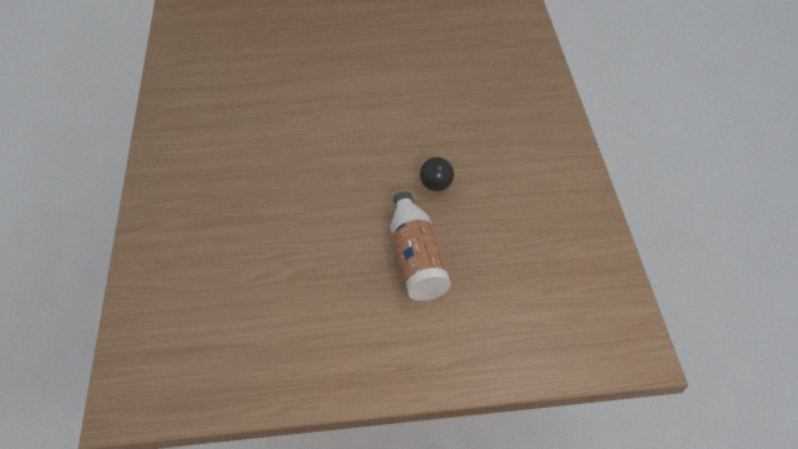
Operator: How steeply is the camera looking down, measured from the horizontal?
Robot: ~54°.
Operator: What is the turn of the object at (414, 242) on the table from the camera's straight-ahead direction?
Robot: ~12°.
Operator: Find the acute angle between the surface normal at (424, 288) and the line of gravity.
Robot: ~90°.
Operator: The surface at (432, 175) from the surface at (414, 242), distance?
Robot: ~0.145 m.
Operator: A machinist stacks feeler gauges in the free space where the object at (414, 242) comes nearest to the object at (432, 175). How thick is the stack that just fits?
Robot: ~0.035 m.
